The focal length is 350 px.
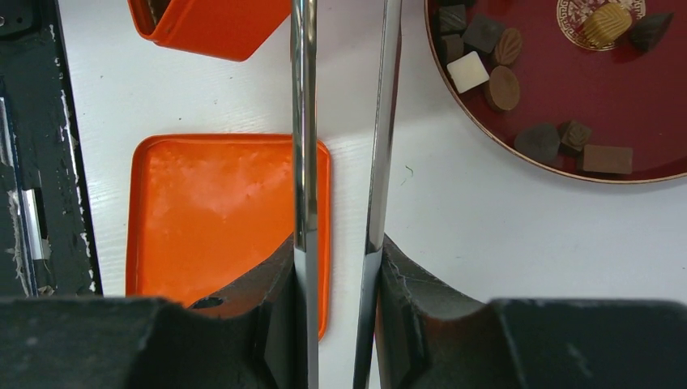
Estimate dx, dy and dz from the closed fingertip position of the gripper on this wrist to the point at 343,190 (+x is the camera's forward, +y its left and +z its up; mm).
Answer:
(163, -3, 22)

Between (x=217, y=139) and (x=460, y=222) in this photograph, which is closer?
(x=460, y=222)

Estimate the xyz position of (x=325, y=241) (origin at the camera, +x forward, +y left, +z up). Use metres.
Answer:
(0.309, 0.014, -0.040)

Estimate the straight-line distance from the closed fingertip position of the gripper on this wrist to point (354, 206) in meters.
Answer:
0.16

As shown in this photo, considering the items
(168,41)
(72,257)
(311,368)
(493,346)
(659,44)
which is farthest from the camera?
(72,257)

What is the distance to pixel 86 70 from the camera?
0.34 m

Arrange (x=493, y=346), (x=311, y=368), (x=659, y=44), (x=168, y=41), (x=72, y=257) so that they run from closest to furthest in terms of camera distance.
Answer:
(x=493, y=346) < (x=311, y=368) < (x=168, y=41) < (x=659, y=44) < (x=72, y=257)

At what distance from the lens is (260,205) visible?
0.32 m

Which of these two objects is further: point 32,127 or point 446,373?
point 32,127

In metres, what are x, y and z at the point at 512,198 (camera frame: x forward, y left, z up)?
(0.298, -0.146, -0.002)

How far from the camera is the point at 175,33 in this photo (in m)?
0.18

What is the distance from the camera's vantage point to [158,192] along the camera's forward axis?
12.90 inches

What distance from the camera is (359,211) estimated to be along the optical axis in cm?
31.0

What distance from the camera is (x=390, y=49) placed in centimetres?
9.8

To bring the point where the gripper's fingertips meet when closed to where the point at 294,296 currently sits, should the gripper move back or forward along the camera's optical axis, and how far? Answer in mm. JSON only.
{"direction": "back", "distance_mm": 62}

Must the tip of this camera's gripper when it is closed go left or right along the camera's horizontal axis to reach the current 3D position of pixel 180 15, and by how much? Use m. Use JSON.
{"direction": "left", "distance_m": 0.080}

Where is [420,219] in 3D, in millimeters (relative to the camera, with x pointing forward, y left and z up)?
(305, -69, -20)

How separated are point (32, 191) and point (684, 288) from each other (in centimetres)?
58.8

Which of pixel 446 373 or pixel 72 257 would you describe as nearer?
pixel 446 373

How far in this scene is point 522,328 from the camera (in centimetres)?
3.2

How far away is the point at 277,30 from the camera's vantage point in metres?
0.33

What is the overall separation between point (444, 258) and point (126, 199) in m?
0.30

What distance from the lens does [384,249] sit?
0.12 m

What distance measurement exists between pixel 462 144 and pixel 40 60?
1.374 feet

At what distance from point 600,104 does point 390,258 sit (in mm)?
292

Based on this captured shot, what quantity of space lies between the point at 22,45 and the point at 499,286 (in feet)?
1.68

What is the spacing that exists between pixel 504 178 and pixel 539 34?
0.421 ft
